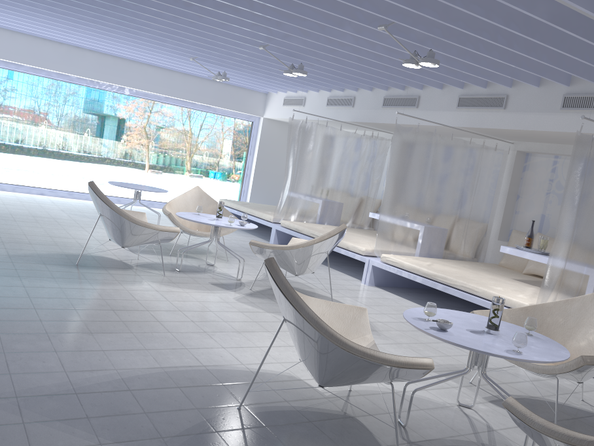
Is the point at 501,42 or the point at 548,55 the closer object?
the point at 501,42

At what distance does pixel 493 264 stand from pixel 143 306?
4880mm

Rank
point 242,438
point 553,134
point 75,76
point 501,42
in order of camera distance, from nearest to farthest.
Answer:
point 242,438, point 501,42, point 553,134, point 75,76

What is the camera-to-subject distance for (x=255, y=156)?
37.1 feet

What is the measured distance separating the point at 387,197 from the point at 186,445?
184 inches

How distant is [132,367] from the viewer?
3.08 meters

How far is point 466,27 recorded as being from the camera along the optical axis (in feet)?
14.9

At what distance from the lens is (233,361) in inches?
135

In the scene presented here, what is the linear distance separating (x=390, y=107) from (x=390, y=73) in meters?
1.26

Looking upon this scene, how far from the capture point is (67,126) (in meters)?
11.0

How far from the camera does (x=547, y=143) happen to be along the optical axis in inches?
280

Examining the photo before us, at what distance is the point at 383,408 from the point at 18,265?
10.7 ft

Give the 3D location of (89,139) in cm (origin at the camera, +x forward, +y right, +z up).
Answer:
(1129, -405, 162)

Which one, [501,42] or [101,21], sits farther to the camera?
[101,21]

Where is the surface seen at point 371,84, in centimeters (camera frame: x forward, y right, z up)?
(805, 103, 191)

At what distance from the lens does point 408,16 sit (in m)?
4.66

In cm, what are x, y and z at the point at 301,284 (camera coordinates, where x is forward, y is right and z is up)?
(603, 5, -64)

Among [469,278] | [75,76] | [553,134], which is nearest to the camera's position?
[469,278]

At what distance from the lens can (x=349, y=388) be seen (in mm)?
3329

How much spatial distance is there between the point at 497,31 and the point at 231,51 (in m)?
3.57

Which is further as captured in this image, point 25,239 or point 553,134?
point 553,134

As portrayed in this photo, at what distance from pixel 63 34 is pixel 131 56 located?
117 centimetres

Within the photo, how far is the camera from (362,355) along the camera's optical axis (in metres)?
2.45
